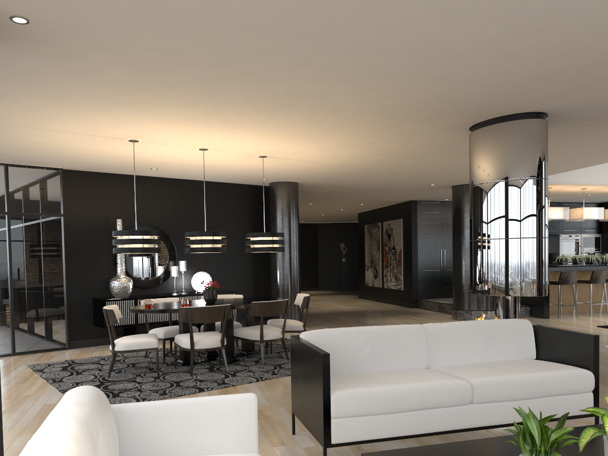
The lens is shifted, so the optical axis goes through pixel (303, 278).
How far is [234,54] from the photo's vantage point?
3.62m

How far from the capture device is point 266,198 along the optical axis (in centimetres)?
1014

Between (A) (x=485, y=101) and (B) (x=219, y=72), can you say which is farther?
(A) (x=485, y=101)

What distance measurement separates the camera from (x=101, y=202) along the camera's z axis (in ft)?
27.1

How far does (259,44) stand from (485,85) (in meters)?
2.03

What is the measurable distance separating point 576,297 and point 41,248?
10375 mm

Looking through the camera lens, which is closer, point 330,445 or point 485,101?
point 330,445

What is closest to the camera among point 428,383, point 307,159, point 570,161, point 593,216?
point 428,383

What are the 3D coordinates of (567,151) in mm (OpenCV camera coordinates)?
(3672, -1760, 7292)

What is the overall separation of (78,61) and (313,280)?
1766 cm

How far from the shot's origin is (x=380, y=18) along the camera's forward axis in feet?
10.2

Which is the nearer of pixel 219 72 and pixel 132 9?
pixel 132 9

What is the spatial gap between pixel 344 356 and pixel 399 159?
15.2ft

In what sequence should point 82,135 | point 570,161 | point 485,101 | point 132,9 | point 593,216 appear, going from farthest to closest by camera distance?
point 593,216 > point 570,161 > point 82,135 > point 485,101 > point 132,9

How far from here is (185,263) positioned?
884 cm

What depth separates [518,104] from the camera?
494 centimetres

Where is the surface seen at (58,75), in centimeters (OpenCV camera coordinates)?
(-185, -153, 395)

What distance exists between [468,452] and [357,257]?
18678 mm

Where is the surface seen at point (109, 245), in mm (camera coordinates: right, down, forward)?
(-3098, -521, 8351)

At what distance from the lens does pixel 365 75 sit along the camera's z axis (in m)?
4.07

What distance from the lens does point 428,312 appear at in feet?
40.2

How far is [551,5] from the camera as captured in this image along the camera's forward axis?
299 centimetres

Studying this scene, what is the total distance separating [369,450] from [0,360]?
5825 mm
